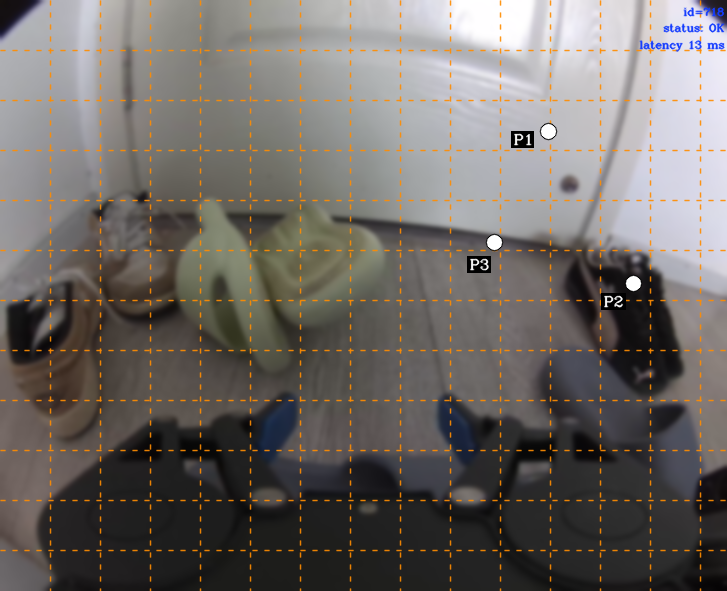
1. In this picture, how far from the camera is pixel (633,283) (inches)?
13.6 in.
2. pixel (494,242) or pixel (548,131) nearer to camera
Pixel (548,131).
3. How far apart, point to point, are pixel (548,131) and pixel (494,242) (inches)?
8.3 in.
